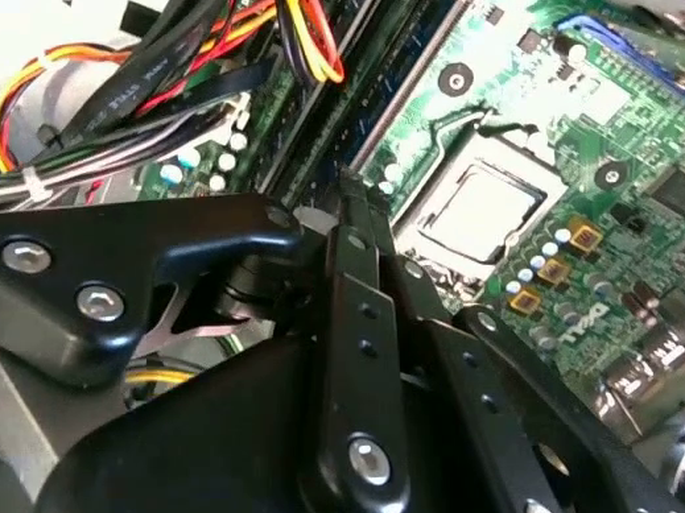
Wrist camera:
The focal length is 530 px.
> Find the depth of the surface at column 471, row 329. Use mm.
approx. 115 mm
> which of the surface at column 29, row 417 and the surface at column 89, row 129 does the camera see from farther away
the surface at column 89, row 129
> which one closer to camera, the surface at column 234, row 285 or the surface at column 481, row 261?
the surface at column 234, row 285
> Checking: how far is the surface at column 537, row 8 from my camera right now in mm?
approx. 166 mm
> Give the depth of the surface at column 446, row 79 relative to the camera. Use mm.
approx. 176 mm
> Work out how far the surface at column 537, row 8 is from the surface at column 89, row 129. Use mm.
approx. 139 mm
